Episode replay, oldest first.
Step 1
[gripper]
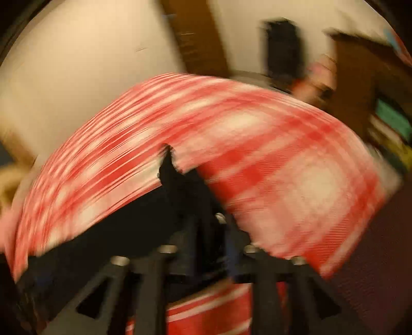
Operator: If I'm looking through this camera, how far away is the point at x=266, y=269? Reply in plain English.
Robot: 0.061 metres.
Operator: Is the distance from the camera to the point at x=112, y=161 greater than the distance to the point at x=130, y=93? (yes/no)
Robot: no
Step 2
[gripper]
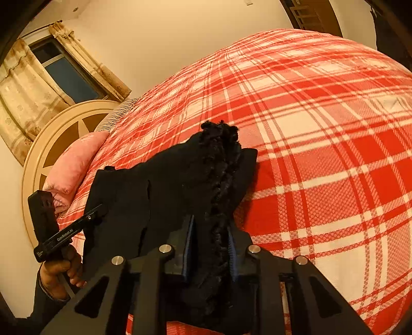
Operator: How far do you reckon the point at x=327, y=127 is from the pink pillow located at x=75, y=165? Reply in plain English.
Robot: Around 0.950 metres.
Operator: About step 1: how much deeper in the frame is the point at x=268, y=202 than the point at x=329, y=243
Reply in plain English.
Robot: The point at x=268, y=202 sits 0.051 metres further back.
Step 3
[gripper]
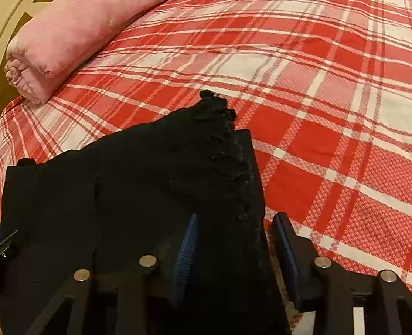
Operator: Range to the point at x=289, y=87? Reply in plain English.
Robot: It's about 0.158 metres away.
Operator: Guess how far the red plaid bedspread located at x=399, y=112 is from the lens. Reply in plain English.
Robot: Approximately 0.110 metres.
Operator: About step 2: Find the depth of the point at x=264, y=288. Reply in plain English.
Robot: The depth is 0.050 metres.
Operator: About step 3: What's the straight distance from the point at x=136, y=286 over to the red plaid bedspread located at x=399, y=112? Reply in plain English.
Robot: Estimated: 0.178 metres.
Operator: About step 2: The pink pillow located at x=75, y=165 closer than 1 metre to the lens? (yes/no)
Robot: yes
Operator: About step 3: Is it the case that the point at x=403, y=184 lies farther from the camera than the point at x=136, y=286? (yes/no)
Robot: yes
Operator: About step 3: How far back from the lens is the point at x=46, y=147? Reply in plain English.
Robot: Close to 0.283 metres.
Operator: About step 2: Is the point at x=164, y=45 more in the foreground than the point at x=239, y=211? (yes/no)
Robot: no
